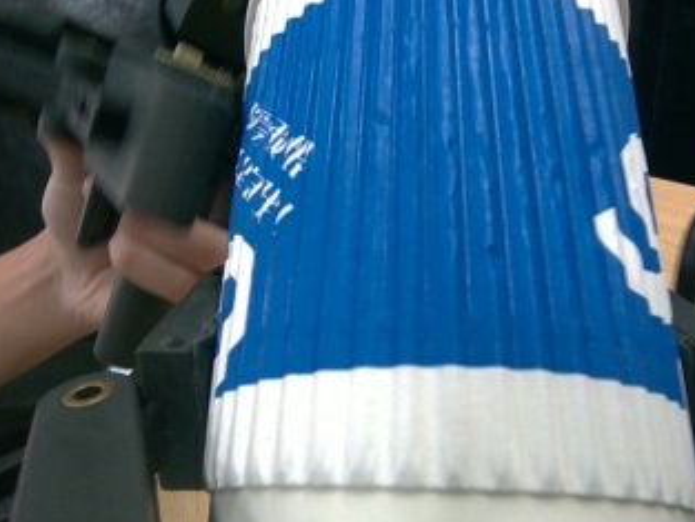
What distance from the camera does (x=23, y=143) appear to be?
1015mm

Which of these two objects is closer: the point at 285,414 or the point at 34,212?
the point at 285,414

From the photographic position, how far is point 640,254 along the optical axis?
0.212 ft

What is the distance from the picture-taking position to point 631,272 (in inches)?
2.48

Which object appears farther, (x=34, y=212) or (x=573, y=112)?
(x=34, y=212)

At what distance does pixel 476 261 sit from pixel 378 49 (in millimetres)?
35

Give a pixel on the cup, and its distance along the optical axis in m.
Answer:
(442, 218), 0.063 m

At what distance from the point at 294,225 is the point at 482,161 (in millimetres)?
27

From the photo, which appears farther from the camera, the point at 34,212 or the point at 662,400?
the point at 34,212

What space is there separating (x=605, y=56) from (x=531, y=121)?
19 millimetres

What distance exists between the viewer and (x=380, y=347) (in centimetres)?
6.1

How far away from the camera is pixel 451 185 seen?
6.4cm

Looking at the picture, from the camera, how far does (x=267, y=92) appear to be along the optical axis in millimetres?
80

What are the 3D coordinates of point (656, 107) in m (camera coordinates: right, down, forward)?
(0.889, -0.442, 1.326)

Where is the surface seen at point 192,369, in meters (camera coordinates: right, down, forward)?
(-0.024, 0.017, 0.076)

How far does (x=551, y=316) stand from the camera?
6.0cm

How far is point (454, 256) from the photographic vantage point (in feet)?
0.202
